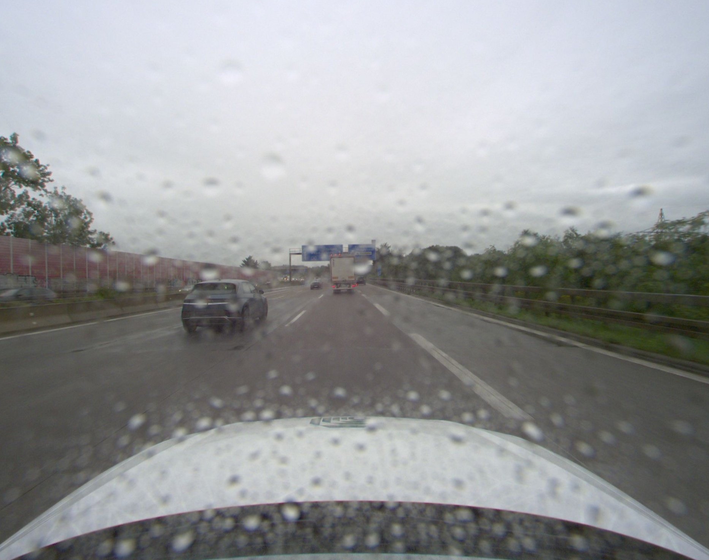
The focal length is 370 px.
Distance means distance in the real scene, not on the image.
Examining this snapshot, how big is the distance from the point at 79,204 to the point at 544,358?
51.2 m

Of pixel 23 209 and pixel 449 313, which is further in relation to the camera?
pixel 23 209

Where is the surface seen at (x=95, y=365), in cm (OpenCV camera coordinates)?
(-489, 158, 672)

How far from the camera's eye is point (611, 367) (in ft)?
20.8

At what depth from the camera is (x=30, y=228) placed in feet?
122

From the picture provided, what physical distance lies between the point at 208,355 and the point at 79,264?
1771 inches

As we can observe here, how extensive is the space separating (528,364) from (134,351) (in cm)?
810

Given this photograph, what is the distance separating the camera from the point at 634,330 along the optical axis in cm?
841

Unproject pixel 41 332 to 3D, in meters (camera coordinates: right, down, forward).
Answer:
(-10.24, 1.69, 11.54)

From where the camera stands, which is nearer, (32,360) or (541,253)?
(32,360)

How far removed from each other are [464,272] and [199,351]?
2596cm

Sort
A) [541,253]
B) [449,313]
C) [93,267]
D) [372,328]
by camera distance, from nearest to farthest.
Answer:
[372,328], [449,313], [541,253], [93,267]

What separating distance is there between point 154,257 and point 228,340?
57920 millimetres

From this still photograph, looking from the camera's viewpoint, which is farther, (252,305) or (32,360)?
(252,305)

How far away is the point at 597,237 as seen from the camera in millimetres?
30788

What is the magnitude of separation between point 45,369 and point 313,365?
478cm

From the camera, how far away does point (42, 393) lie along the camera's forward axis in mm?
5023

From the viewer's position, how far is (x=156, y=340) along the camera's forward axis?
8.98 metres

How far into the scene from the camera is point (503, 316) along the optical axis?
1366 centimetres

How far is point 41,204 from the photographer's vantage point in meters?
42.6

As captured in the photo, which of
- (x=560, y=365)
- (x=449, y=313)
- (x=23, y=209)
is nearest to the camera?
(x=560, y=365)

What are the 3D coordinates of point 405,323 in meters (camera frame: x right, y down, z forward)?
(1.70, 1.46, 12.53)

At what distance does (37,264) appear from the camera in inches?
1403
